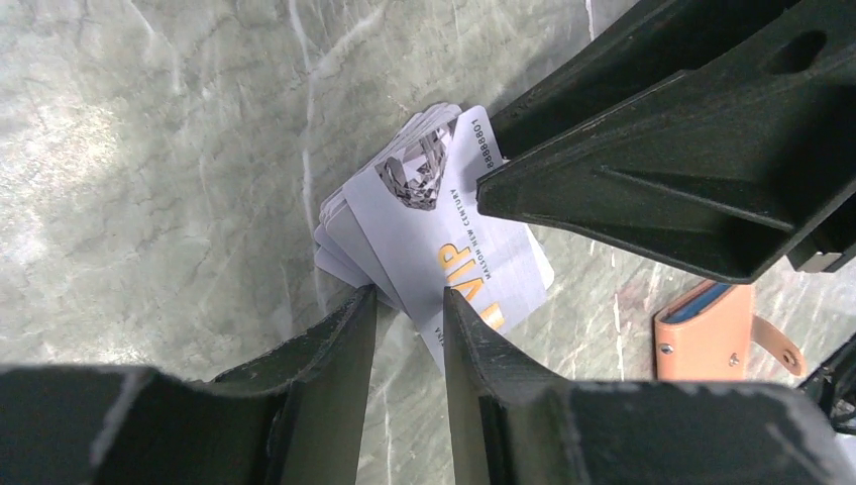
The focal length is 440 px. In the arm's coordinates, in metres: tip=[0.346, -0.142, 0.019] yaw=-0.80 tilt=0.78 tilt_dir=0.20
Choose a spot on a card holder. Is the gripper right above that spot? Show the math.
Card holder: pixel (703, 343)
Spot straight below the gripper: (400, 290)
Gap right in the picture ≈ 0.183 m
Gap up in the picture ≈ -0.059 m
Picture right, in the arm's axes = (cos(yaw), sin(yaw)) = (cos(-0.80), sin(-0.80)) = (0.697, -0.717)
Picture up, in the arm's axes = (-sin(yaw), cos(yaw)) = (0.717, 0.697)
Move = gap right × picture right + gap up × picture up = 0.183 × (0.697, -0.717) + (-0.059) × (0.717, 0.697) = (0.085, -0.172) m
New position = tip + move = (0.346, -0.142) + (0.085, -0.172) = (0.431, -0.314) m
Length of the move = √(0.085² + (-0.172)²) = 0.192 m
Lined up (within 0.02 m)? 0.192 ≥ 0.02, so no
